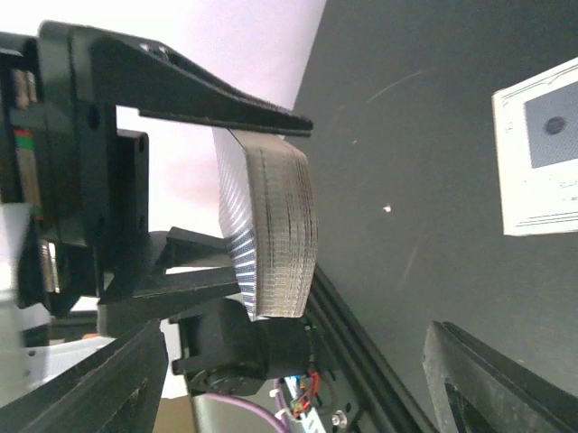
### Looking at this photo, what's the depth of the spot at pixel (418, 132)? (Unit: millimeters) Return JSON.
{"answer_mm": 294}

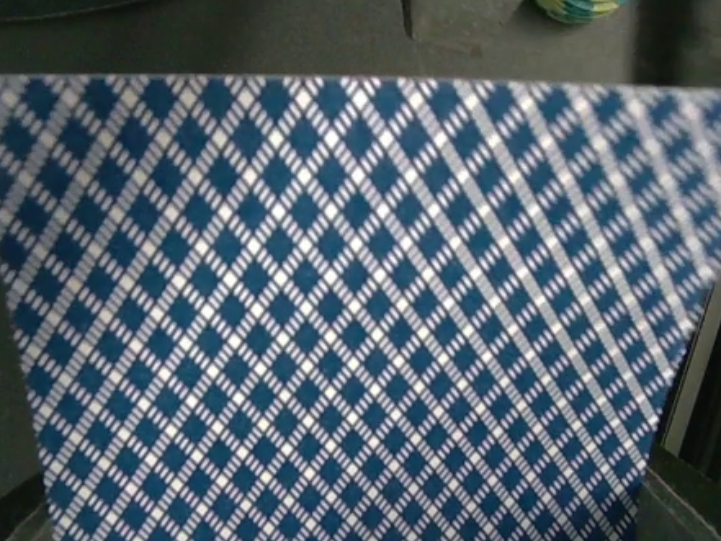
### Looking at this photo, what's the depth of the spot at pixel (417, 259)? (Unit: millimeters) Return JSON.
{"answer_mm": 64}

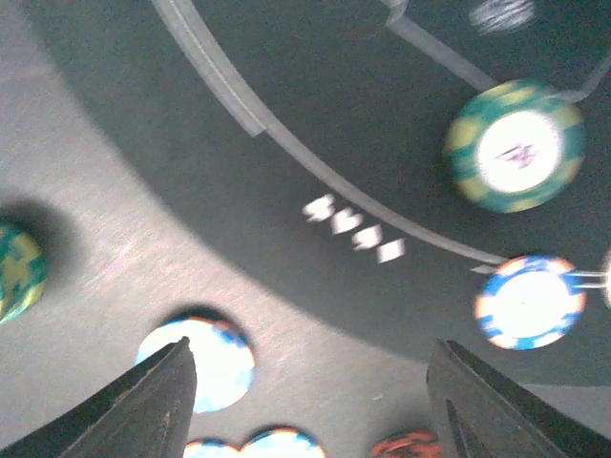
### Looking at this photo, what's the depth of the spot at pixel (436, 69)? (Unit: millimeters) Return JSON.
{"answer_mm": 131}

